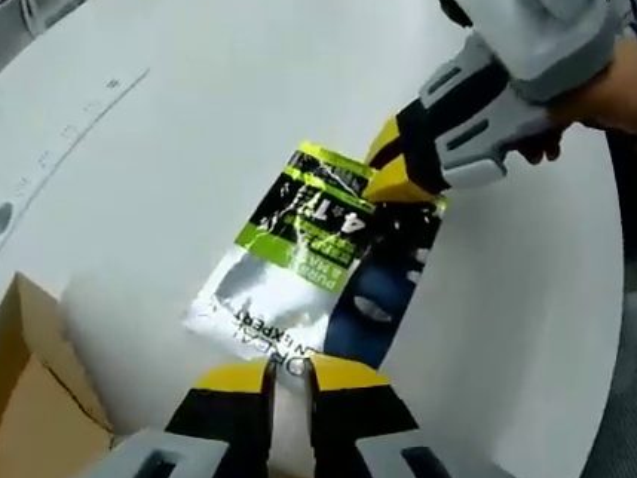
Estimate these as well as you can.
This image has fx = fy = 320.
camera-to-point at (x=278, y=260) distance: 19.8 centimeters.
the point at (x=318, y=208) z-depth: 21.3 centimeters.
the point at (x=278, y=260) to the point at (x=416, y=107) straight line: 13.2 centimeters.
spatial distance the point at (x=217, y=339) to the point at (x=129, y=394): 7.5 centimeters.
